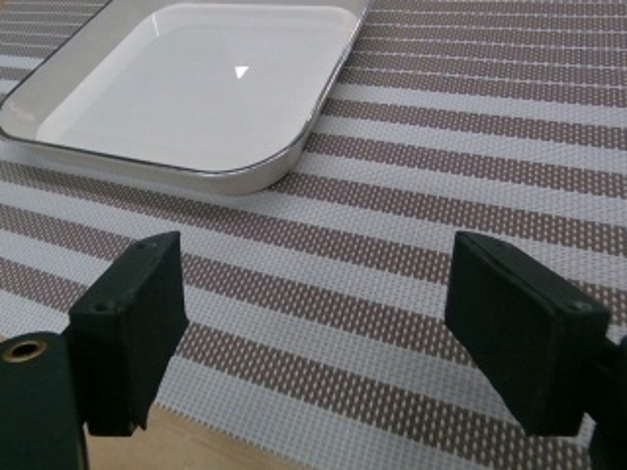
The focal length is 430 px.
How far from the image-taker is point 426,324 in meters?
0.125

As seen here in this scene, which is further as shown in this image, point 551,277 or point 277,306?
point 277,306

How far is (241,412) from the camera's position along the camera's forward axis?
0.116 meters

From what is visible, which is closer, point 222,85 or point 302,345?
point 302,345

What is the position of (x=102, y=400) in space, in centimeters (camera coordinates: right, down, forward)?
(-3.4, 2.6, 6.5)

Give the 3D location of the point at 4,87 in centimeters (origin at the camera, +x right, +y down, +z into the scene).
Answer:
(-18.0, -8.6, 23.3)

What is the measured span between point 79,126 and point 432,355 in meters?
0.191

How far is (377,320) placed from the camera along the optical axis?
128mm

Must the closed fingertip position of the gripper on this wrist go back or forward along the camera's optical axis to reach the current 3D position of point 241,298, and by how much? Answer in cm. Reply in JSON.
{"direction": "forward", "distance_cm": 2.4}

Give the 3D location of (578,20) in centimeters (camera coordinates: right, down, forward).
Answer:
(11.8, -9.6, 19.8)

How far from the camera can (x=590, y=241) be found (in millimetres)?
135

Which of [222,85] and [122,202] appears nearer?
[122,202]

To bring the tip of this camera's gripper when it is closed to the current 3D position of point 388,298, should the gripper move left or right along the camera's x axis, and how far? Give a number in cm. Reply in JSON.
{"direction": "right", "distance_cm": 2.2}

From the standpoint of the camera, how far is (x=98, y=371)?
6.4 centimetres

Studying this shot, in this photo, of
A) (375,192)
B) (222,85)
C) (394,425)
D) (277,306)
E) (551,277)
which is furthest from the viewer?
(222,85)

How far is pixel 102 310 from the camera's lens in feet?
0.205

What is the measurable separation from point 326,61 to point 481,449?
17.2cm

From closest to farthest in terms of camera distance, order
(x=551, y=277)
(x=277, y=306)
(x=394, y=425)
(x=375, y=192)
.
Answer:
(x=551, y=277)
(x=394, y=425)
(x=277, y=306)
(x=375, y=192)

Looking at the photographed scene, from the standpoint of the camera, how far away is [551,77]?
179 mm

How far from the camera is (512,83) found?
0.592 feet

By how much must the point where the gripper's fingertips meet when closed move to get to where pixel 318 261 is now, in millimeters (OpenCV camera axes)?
(1, 2, 29)

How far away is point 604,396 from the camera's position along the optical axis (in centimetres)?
6.8

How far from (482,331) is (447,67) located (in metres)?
0.142

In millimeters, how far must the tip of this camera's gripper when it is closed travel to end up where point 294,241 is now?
35

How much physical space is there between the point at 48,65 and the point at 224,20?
0.099 m

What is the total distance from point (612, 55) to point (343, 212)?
0.432 ft
